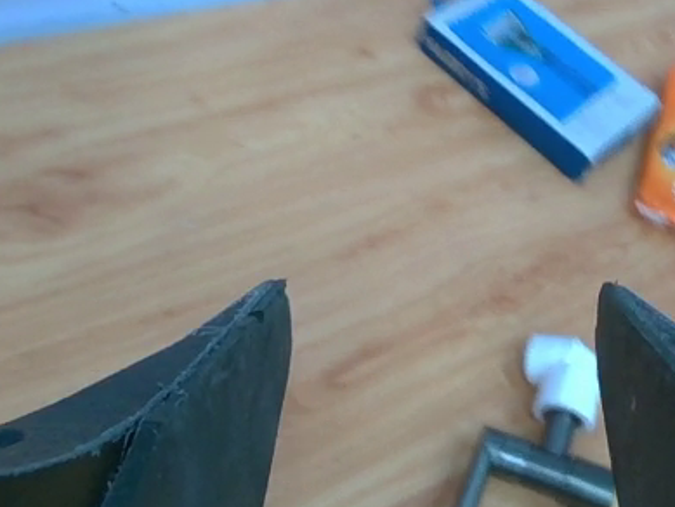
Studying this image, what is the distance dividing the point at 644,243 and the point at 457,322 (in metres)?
0.179

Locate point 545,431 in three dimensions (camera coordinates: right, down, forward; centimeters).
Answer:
(12.9, 11.0, 45.5)

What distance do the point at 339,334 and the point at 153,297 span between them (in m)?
0.120

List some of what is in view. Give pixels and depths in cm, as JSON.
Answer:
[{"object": "fitting", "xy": [563, 377], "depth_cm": 46.0}]

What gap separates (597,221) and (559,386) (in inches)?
6.90

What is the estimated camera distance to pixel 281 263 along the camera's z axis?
527mm

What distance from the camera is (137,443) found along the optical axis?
3.09 inches

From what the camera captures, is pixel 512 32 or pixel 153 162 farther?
pixel 512 32

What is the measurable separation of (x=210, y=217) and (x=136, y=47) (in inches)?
6.72

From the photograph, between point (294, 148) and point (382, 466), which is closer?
point (382, 466)

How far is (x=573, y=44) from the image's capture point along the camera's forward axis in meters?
0.636

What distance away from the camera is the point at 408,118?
1.998 feet

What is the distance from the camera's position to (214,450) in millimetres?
102

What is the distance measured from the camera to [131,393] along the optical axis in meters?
0.095

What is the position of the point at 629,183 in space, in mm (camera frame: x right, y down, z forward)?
(246, -59, 604)

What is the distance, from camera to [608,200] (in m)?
0.590

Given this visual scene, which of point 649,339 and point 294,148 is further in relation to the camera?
point 294,148

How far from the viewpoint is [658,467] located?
0.101 meters
